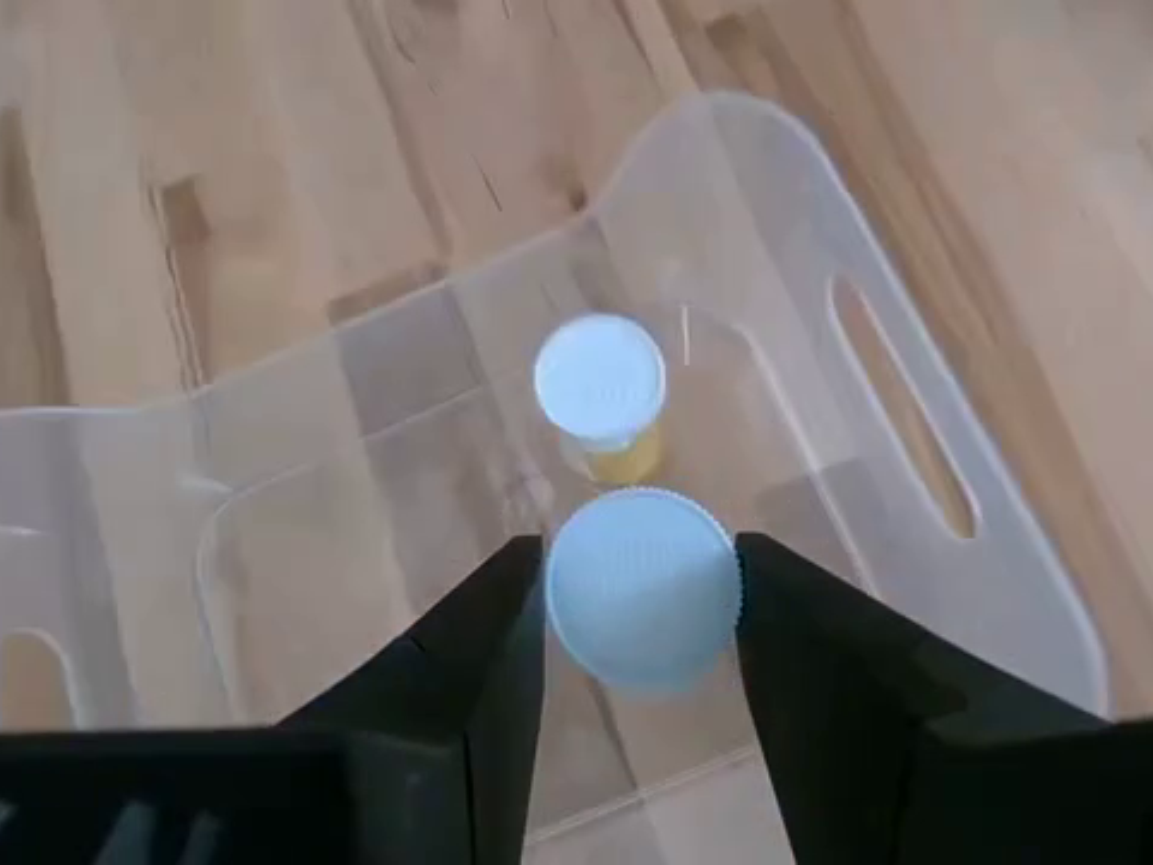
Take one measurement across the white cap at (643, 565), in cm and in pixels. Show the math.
Real size ≈ 2.5 cm
Opposite edges: (643, 488), (643, 688)
Apparent size = 688 - 488 = 200 px
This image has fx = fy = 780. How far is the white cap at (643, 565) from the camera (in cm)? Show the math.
Depth = focal length * real size / apparent size = 780 * 2.5 / 200 = 9.8 cm
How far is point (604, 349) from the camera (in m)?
0.16
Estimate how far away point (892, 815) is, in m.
0.06
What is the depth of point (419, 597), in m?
0.22
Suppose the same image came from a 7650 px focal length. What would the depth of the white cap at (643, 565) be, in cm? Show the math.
Depth = focal length * real size / apparent size = 7650 * 2.5 / 200 = 95.6 cm
